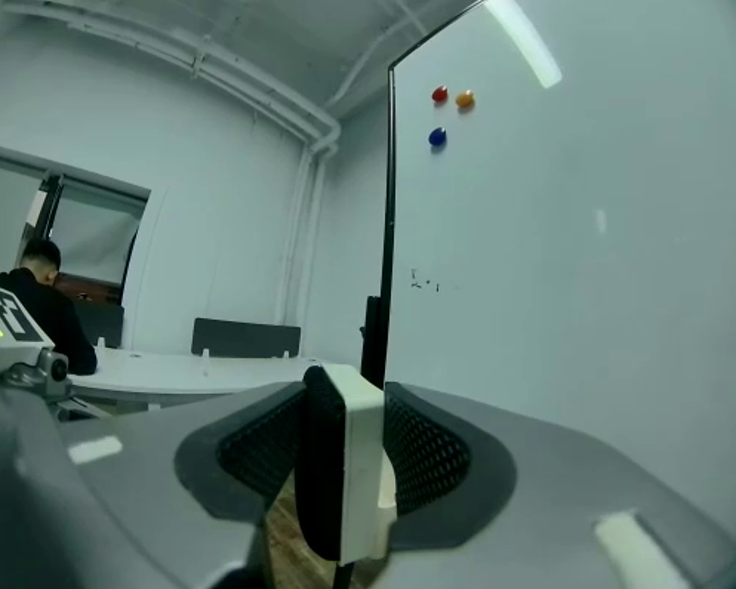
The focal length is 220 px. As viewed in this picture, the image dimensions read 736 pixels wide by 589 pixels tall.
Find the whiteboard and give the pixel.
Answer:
[585,246]

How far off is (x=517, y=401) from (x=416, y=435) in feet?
0.550

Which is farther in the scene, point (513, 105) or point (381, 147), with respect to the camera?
point (381, 147)

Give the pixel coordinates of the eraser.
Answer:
[347, 468]

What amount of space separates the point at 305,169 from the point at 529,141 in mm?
2217

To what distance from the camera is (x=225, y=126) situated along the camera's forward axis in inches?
54.01

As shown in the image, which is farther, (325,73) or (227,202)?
(325,73)

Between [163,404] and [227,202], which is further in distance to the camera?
[227,202]

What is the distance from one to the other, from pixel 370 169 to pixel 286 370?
1.695 metres

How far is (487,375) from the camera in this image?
207 mm

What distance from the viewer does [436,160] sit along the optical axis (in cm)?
28.4

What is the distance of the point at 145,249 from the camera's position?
41.07 inches

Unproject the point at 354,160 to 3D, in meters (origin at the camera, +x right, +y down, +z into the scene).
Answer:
(-0.112, -1.286, 1.933)

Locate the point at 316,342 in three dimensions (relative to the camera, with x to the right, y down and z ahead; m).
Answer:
(-0.454, 0.430, 1.927)

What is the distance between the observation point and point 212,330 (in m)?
1.298

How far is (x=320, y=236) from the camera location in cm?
211.1

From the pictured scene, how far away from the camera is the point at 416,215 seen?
30.2 centimetres

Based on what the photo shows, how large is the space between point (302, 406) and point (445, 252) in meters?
0.232

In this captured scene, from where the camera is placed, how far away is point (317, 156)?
6.826ft
